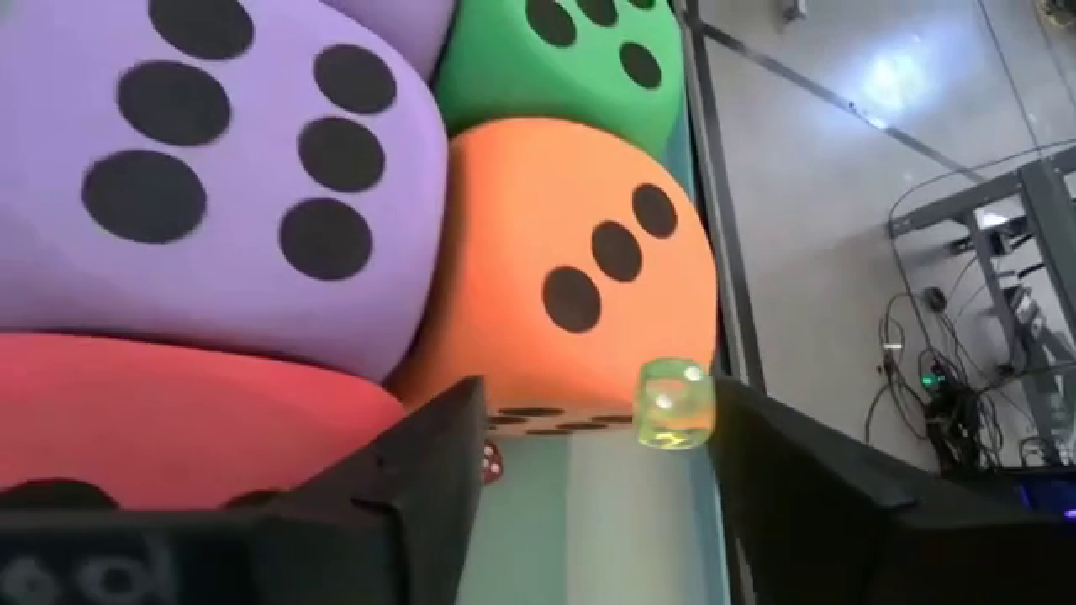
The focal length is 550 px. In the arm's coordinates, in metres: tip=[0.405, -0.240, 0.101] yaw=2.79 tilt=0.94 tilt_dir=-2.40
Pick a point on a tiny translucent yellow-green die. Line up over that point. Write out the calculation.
Tiny translucent yellow-green die: at (676, 409)
Spot straight below the gripper: (595, 399)
Error right in the image ≈ 0.005 m
Error up in the image ≈ -0.005 m
Image right, in the arm's axes = (cos(yaw), sin(yaw)) = (cos(2.79), sin(2.79)) = (-0.939, 0.344)
Image up, in the arm's axes = (-sin(yaw), cos(yaw)) = (-0.344, -0.939)
Move = error right · image right + error up · image up = 0.005 · (-0.939, 0.344) + (-0.005) · (-0.344, -0.939) = (-0.003, 0.006) m
Target = tip + move = (0.405, -0.240) + (-0.003, 0.006) = (0.402, -0.234) m
Distance to move = √((-0.003)² + 0.006²) = 0.007 m
Already lined up (within 0.02 m)? 0.007 < 0.02, so yes
